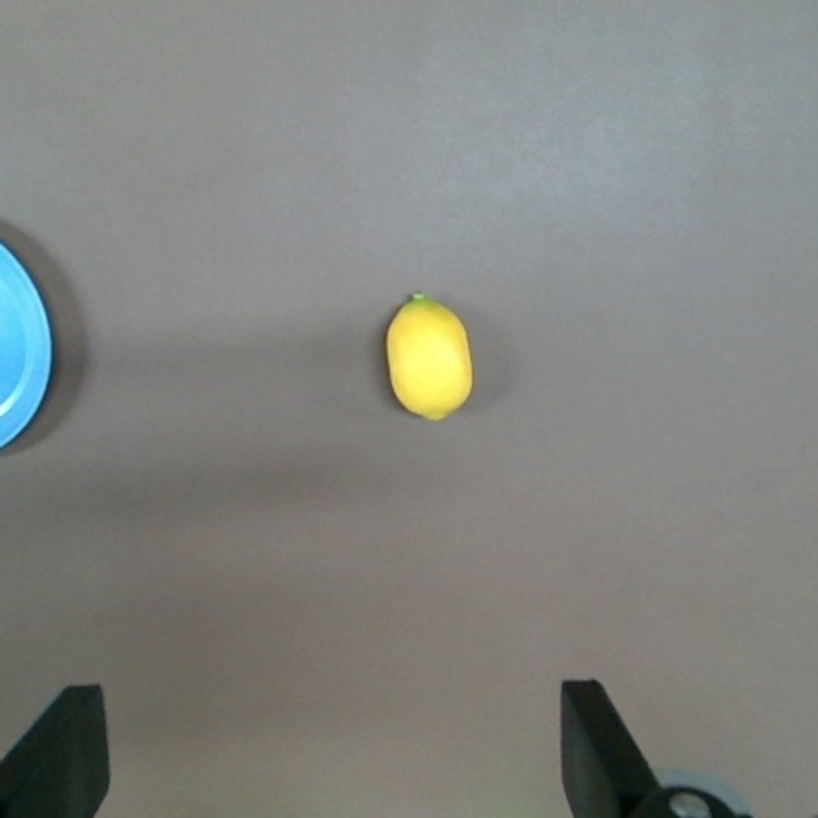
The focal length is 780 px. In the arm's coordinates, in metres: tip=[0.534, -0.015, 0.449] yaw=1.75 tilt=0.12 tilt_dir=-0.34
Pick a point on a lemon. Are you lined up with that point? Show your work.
Lemon: pixel (429, 353)
Where the gripper would land: (398, 374)
Offset right in the picture ≈ 0.022 m
Offset up in the picture ≈ 0.016 m
Picture right, in the arm's axes = (cos(yaw), sin(yaw)) = (cos(1.75), sin(1.75)) = (-0.178, 0.984)
Picture up, in the arm's axes = (-sin(yaw), cos(yaw)) = (-0.984, -0.178)
Move = offset right × picture right + offset up × picture up = 0.022 × (-0.178, 0.984) + 0.016 × (-0.984, -0.178) = (-0.020, 0.019) m
New position = tip + move = (0.534, -0.015) + (-0.020, 0.019) = (0.514, 0.004) m
Length of the move = √((-0.020)² + 0.019²) = 0.028 m
Lined up (within 0.02 m)? 0.028 ≥ 0.02, so no
